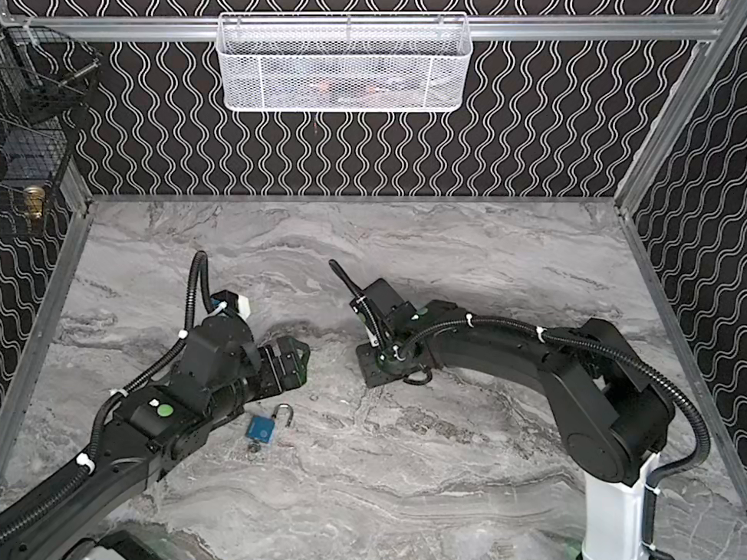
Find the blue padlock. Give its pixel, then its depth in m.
(261, 429), 0.902 m
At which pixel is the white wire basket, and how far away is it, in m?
(412, 68), 0.958 m
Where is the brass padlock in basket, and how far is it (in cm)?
(35, 194), 82.6 cm
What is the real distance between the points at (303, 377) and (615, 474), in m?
0.360
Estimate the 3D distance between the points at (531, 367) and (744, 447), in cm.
62.4
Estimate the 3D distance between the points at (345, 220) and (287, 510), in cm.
57.7
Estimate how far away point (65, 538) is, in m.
0.474
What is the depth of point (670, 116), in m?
1.063
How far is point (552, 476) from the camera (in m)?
0.865
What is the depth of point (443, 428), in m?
0.914
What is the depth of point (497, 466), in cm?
87.5
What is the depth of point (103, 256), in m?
1.134
